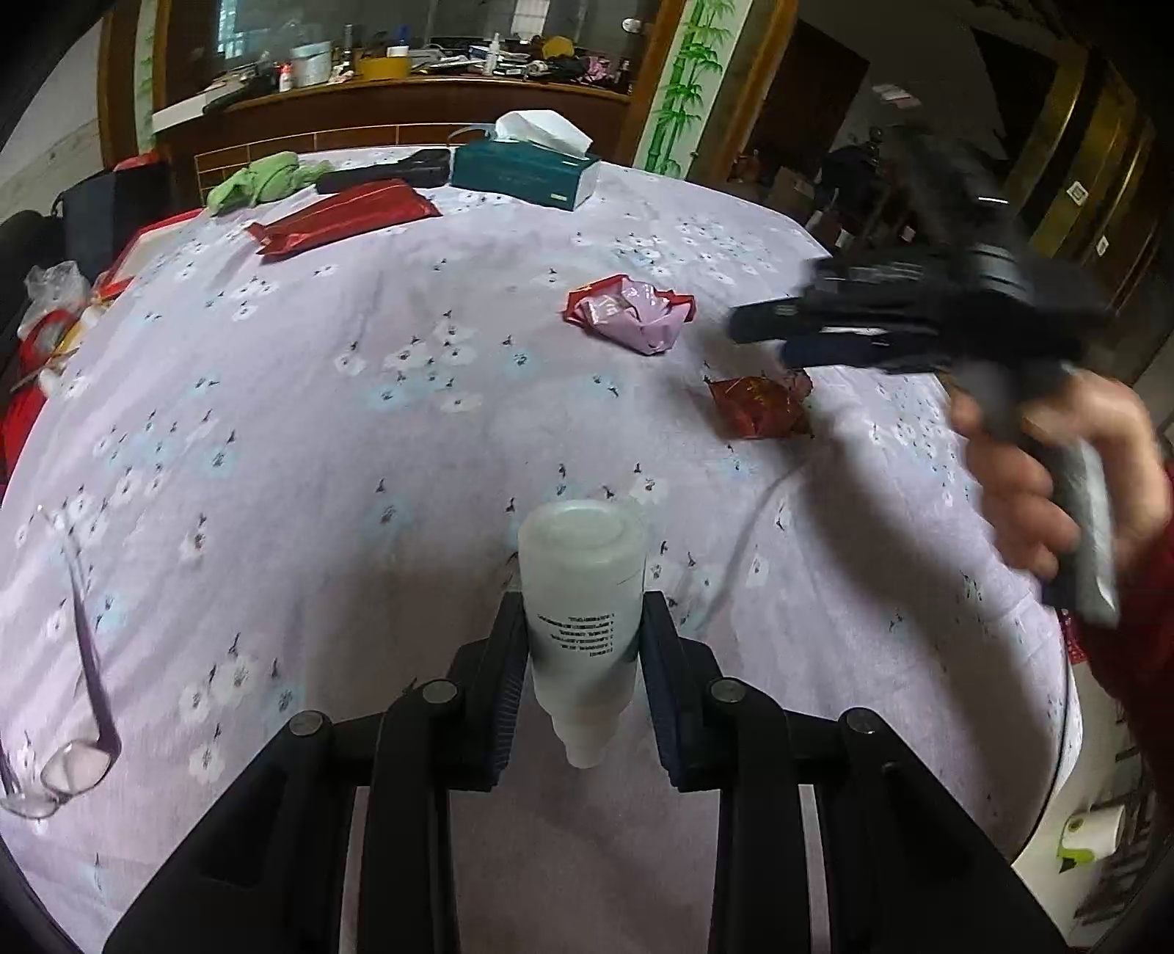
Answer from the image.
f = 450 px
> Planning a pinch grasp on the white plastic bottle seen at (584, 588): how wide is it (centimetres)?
2.6 cm
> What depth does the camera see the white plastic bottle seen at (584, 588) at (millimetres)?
92 mm
